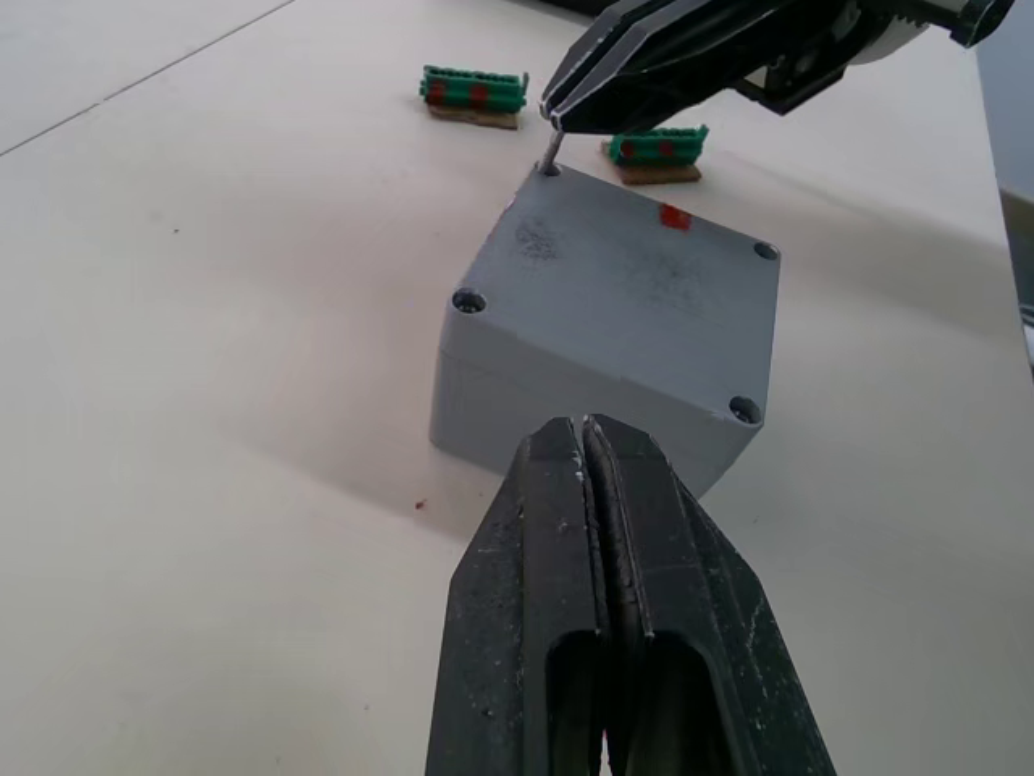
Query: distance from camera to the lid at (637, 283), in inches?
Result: 6 inches from the camera.
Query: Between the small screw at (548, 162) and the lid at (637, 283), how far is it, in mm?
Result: Just about 38 millimetres.
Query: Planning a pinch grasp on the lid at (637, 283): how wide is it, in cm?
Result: I'd say 7 centimetres.
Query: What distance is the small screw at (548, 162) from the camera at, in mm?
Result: 156 millimetres.
